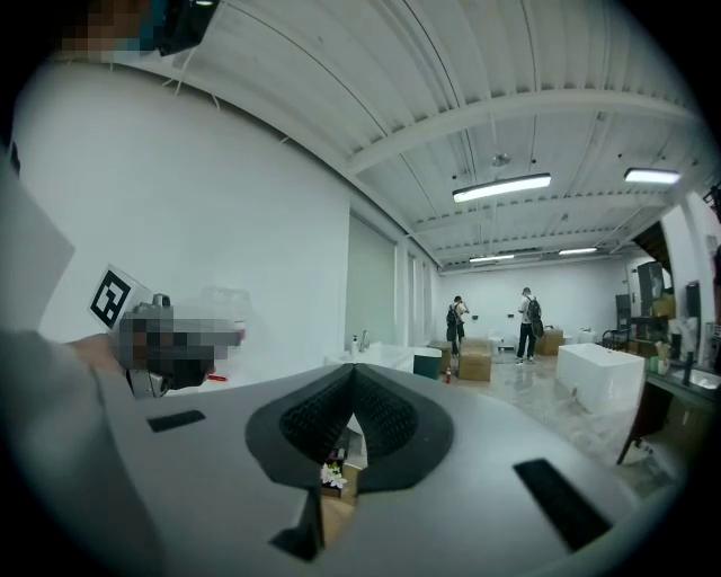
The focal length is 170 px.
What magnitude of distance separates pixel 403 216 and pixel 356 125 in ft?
5.88

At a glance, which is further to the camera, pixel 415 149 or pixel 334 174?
pixel 334 174

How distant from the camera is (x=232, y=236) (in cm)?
94.7

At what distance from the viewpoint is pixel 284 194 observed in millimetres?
1271

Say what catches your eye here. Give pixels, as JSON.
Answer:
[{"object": "clear container", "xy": [220, 303]}]

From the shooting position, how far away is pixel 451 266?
15.069 feet

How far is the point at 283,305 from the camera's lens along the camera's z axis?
121.8 cm

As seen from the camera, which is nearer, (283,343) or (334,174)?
(283,343)

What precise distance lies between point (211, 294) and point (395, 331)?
2.86 m

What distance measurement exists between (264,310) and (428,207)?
281.4 centimetres

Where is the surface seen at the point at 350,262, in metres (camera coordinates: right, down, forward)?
(-0.107, -0.271, 2.121)

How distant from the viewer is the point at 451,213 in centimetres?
269.7

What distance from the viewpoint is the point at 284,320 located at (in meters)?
1.21

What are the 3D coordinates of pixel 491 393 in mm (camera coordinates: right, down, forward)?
(1995, 1666, 1901)

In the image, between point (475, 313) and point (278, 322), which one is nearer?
point (278, 322)

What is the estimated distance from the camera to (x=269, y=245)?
1.16m

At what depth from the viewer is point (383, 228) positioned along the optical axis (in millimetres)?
2787

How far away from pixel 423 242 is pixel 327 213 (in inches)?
103.56
